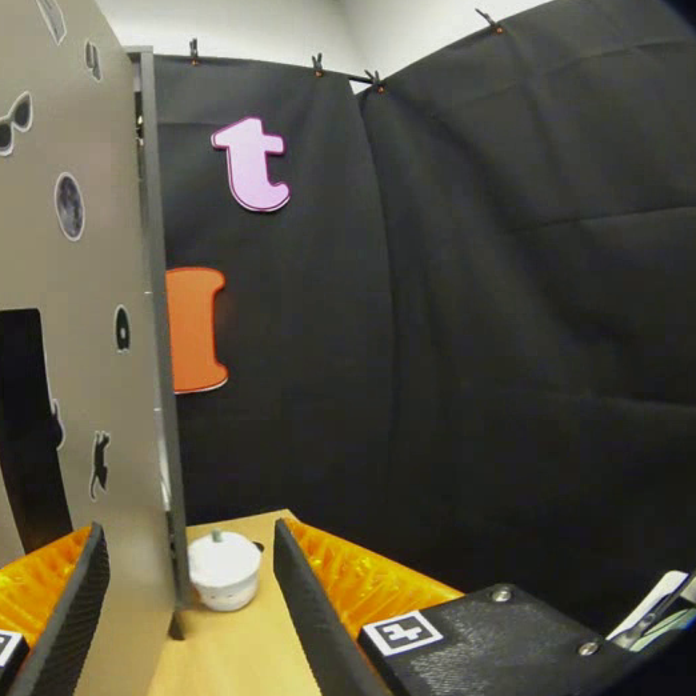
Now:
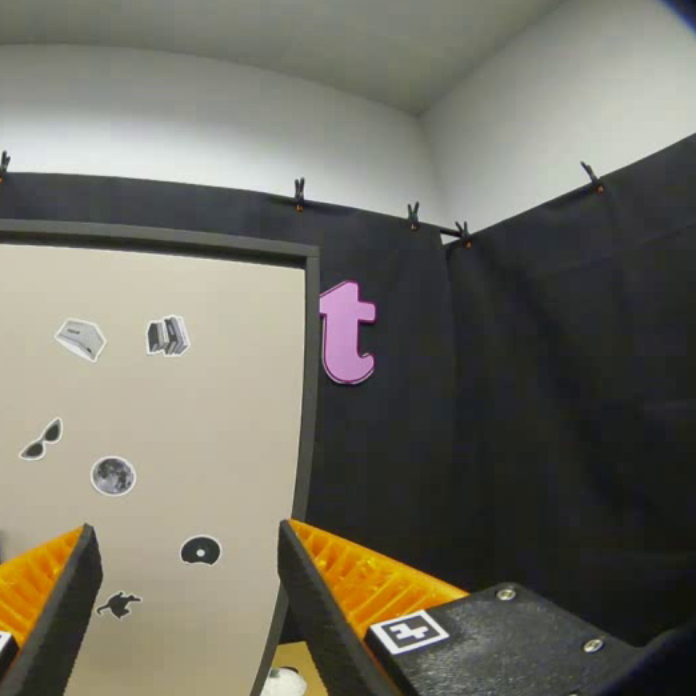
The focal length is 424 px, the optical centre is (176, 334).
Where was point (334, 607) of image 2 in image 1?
on the gripper
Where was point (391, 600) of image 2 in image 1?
on the gripper
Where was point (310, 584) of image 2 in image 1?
on the gripper
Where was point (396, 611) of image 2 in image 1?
on the gripper
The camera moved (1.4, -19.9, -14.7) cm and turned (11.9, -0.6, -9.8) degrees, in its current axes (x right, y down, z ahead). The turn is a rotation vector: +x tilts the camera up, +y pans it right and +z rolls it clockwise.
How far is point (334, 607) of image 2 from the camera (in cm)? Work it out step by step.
In image 1: it moves with the camera, so can't triangulate
Depth ≈ 8.4 cm
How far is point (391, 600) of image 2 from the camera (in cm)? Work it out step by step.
In image 1: it moves with the camera, so can't triangulate
Depth ≈ 8.0 cm
